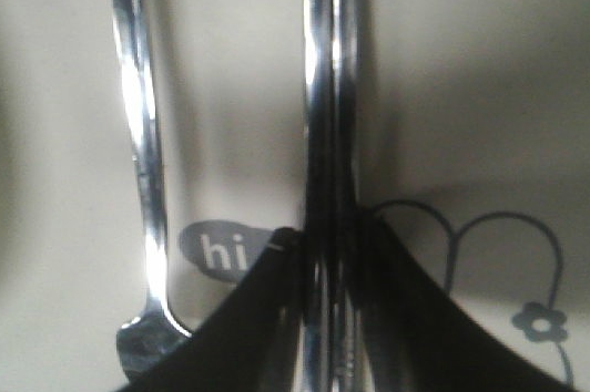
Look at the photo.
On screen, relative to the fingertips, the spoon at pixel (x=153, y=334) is lower.
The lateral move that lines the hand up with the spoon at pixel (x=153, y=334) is 4.5 cm left.
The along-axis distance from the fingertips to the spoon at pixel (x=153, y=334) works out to 0.9 cm.
